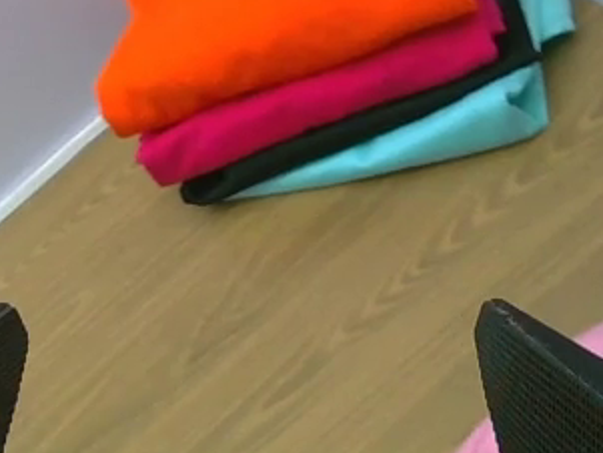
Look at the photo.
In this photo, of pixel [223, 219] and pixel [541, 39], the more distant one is pixel [223, 219].
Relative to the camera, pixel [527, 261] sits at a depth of 14.9 inches.
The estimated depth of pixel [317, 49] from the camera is 16.4 inches.
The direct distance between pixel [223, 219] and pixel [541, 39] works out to 8.5 inches.
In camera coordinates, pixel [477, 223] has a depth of 15.9 inches.
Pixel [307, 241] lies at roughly 17.9 inches from the camera.
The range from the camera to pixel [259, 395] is 16.3 inches.
